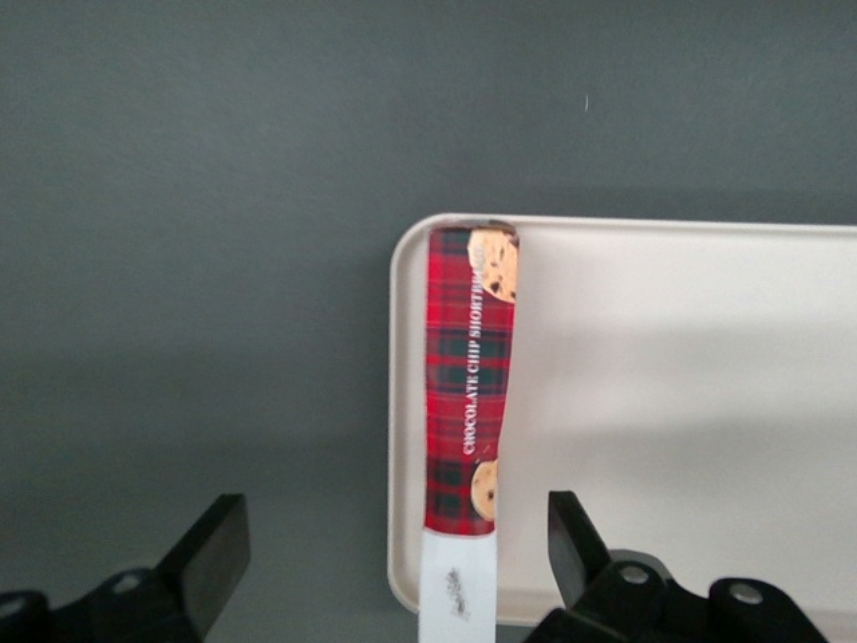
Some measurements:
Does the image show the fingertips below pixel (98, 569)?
No.
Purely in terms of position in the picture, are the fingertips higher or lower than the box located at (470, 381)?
The fingertips are lower in the picture.
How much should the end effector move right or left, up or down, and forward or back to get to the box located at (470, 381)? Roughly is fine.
That's 27 millimeters to the right, 25 millimeters up and 45 millimeters forward.
